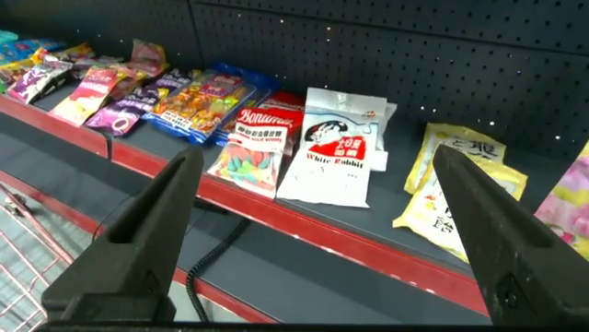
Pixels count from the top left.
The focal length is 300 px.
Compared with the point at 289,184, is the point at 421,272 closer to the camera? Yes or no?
yes
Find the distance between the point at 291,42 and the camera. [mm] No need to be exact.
roughly 615 mm
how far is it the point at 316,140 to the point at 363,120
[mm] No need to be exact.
roughly 96 mm
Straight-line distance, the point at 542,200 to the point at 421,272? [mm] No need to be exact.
roughly 229 mm
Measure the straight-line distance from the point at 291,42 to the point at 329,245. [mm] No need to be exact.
roughly 407 mm
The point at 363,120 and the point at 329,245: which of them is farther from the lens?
the point at 363,120
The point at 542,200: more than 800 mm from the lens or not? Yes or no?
no
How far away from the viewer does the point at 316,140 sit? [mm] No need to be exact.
roughly 501 mm
